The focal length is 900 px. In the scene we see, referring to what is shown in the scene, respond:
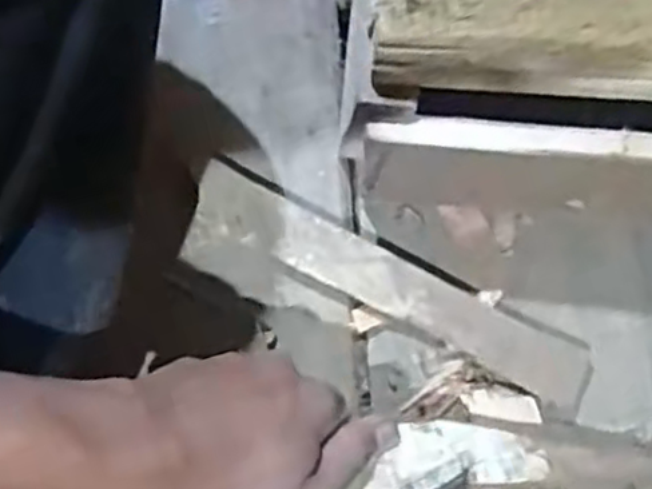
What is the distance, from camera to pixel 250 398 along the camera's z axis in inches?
15.80

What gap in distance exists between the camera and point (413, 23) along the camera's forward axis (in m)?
0.398

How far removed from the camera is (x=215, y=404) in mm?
389

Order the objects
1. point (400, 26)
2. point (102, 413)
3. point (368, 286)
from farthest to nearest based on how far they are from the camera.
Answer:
point (368, 286) → point (400, 26) → point (102, 413)

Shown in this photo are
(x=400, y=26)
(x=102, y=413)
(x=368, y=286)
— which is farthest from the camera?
(x=368, y=286)

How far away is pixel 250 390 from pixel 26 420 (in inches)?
4.31

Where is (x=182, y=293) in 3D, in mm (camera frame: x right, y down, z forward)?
(-80, 27, 494)

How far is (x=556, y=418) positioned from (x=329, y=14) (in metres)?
0.266

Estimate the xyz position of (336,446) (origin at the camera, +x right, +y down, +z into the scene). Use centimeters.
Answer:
(0.5, 9.5, 42.0)

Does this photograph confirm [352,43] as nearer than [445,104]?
No

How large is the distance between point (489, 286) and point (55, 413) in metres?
0.261

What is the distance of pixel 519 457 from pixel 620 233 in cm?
14.2

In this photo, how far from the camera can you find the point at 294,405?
0.410 meters

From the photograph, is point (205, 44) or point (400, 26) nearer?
point (400, 26)

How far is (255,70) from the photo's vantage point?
522 millimetres

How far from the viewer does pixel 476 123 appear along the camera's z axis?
0.427 meters

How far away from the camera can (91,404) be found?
35.2cm

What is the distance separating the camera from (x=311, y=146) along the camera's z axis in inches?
20.40

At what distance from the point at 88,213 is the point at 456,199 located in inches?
8.62

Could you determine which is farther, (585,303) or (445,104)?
(585,303)

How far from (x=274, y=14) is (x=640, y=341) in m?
0.281

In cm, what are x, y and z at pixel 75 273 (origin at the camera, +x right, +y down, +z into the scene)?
(-10.5, 1.2, 37.1)

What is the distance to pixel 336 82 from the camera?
52.5 cm
